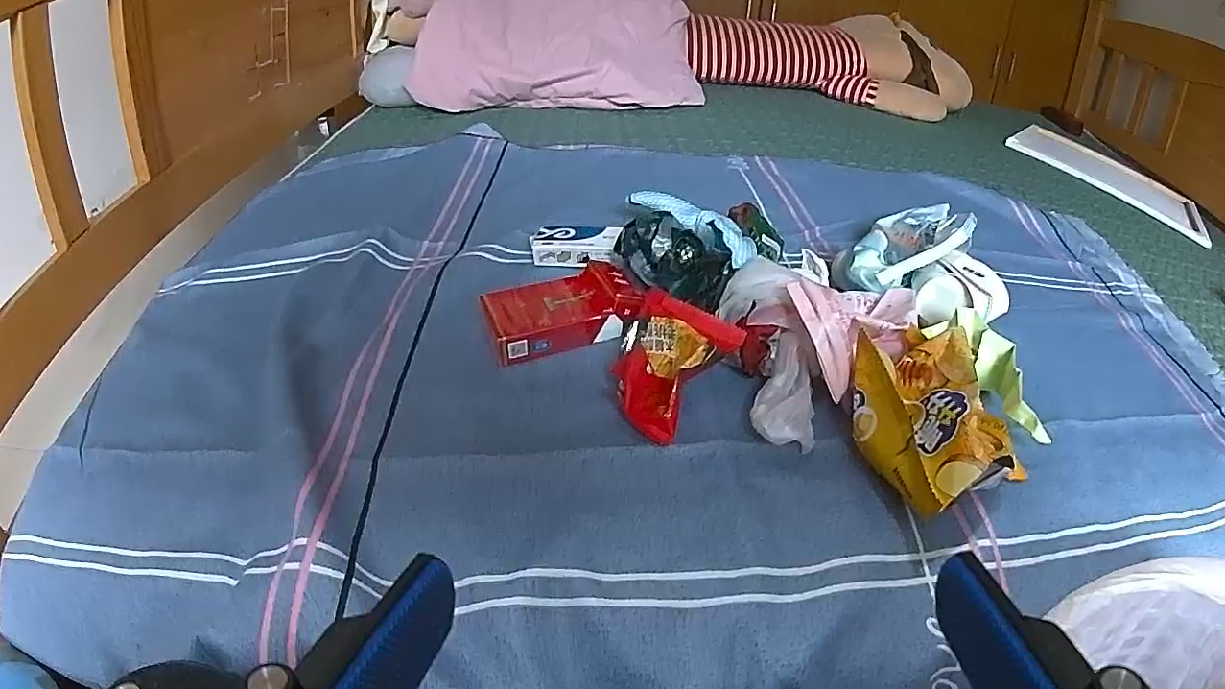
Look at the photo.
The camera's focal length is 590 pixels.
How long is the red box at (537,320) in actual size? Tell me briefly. Somewhere around 4.0 inches.
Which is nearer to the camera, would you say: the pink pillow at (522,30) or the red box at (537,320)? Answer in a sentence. The red box is closer.
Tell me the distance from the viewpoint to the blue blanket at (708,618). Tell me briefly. Somewhere near 9.7 inches.
